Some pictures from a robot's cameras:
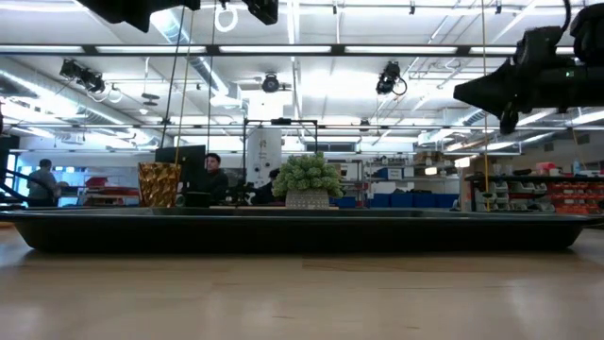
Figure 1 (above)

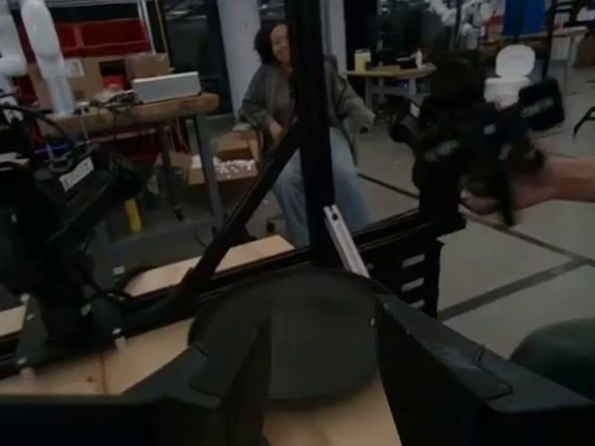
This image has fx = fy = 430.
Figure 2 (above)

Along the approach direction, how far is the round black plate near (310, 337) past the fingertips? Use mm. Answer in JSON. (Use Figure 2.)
{"value_mm": 342}

